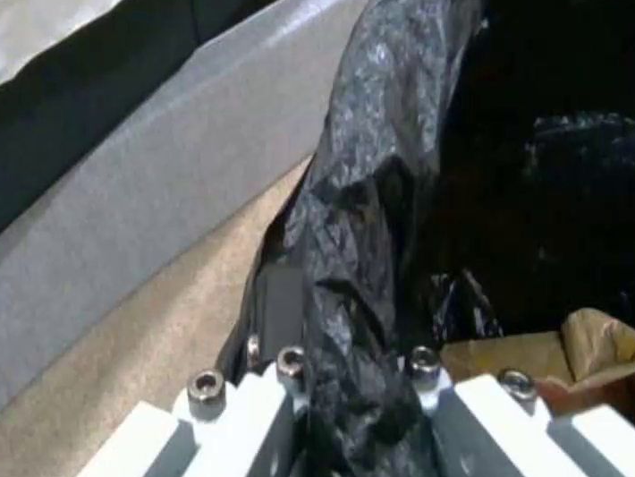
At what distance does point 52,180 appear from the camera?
385mm

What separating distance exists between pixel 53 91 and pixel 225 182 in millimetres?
244

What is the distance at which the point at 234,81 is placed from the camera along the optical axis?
0.509 m

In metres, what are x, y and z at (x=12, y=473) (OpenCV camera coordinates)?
(-0.324, 0.187, 0.431)

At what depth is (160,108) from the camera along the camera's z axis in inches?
17.82

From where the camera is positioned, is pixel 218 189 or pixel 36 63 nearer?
pixel 36 63

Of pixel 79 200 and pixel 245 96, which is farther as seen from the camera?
pixel 245 96

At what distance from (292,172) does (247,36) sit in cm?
18.1

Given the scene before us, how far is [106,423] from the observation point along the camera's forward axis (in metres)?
0.461

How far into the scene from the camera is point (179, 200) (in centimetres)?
52.6

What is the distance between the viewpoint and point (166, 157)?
48.4 centimetres

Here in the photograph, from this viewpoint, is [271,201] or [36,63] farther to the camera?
[271,201]

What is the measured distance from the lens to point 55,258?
42.9 cm

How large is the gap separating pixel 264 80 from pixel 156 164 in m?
0.155

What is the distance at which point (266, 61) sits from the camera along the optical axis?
0.531m

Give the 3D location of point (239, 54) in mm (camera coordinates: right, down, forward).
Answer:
(-92, -161, 505)

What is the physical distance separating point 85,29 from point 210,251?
0.899 feet

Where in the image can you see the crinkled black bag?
[370,295]
